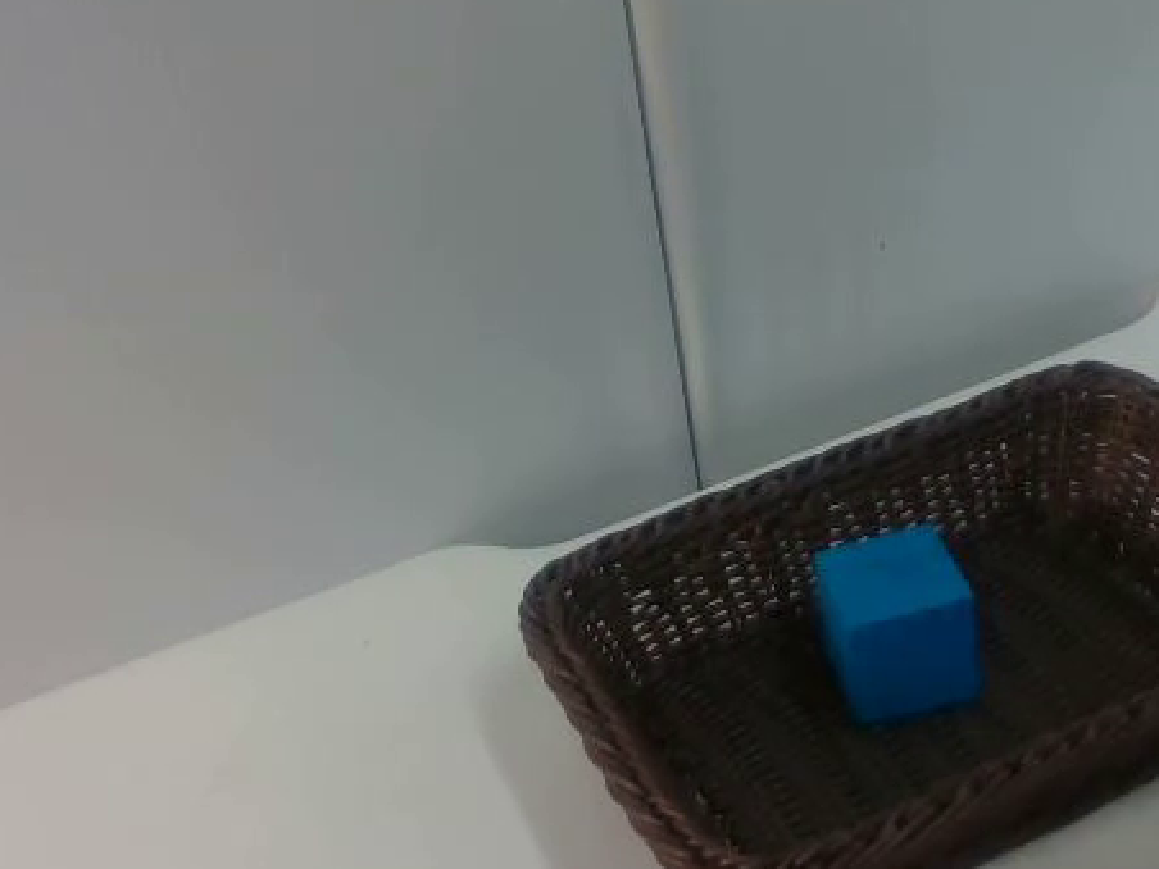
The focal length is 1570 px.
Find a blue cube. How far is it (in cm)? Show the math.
Pixel: (898, 601)
Opposite edges: (879, 537), (921, 712)
Size in pixels = √((921 − 879)² + (712 − 537)²) = 180 px
Physical size ≈ 6.8 cm
Depth = focal length × physical size ÷ size in pixels = 1570 × 6.8 ÷ 180 = 59.3 cm
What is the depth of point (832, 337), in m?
0.772
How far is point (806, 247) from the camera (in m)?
0.735
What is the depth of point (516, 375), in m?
0.701
